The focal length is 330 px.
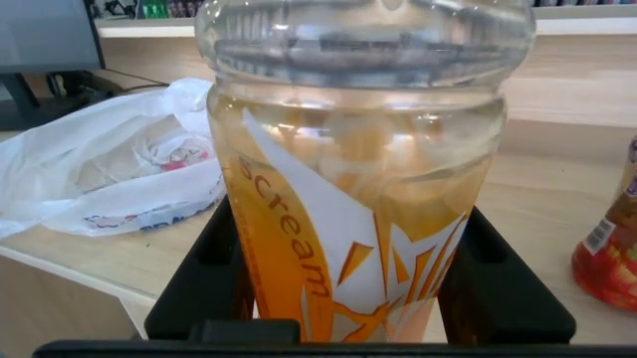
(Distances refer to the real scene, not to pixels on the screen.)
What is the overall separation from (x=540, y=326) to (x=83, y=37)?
0.851 m

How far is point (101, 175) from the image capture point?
1.626ft

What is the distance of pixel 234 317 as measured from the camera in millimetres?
70

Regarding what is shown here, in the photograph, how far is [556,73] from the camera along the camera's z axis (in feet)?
1.644

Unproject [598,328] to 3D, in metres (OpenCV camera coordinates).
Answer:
(0.217, 0.116, 0.252)

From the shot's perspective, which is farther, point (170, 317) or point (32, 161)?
point (32, 161)

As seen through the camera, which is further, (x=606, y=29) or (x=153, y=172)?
(x=153, y=172)

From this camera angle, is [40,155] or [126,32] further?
[126,32]

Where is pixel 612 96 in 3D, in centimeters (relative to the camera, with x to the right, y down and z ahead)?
(44.8, -12.5, 49.3)

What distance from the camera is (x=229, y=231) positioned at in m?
0.091

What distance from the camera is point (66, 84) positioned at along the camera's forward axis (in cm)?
84.0

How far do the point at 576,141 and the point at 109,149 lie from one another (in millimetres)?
728

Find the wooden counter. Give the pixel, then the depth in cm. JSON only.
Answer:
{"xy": [552, 199], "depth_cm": 38.4}

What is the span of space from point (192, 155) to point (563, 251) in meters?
0.503

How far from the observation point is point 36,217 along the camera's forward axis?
13.35 inches

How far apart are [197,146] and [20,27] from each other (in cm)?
48.6

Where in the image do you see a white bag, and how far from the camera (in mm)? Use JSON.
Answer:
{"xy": [109, 170], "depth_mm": 505}

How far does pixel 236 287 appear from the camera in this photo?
7.5 cm

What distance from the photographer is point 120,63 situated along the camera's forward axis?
0.825 m
